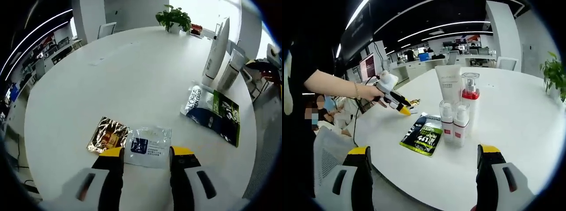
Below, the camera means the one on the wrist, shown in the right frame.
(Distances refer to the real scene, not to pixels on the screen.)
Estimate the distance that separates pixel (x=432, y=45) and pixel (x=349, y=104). My estimate is 5769 millimetres.
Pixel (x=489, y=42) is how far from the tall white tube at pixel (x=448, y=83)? Estimated: 6223 millimetres.
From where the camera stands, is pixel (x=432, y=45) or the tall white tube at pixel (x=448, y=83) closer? The tall white tube at pixel (x=448, y=83).
